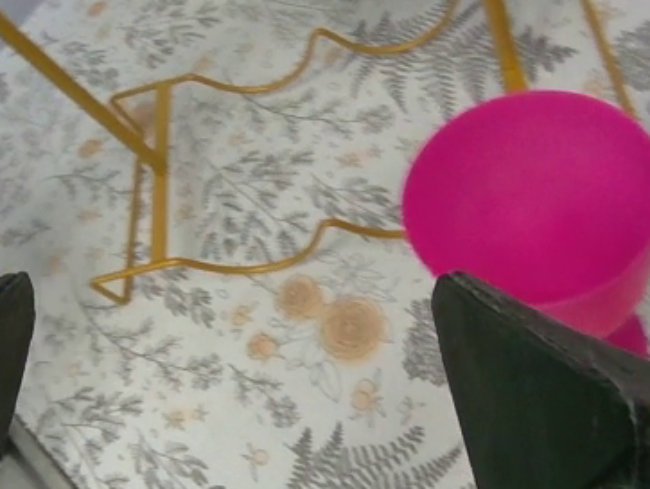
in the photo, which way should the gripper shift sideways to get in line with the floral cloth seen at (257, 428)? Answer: right
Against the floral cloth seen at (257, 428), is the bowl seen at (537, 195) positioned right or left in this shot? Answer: right
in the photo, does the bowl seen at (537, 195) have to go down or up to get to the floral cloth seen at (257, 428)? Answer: down
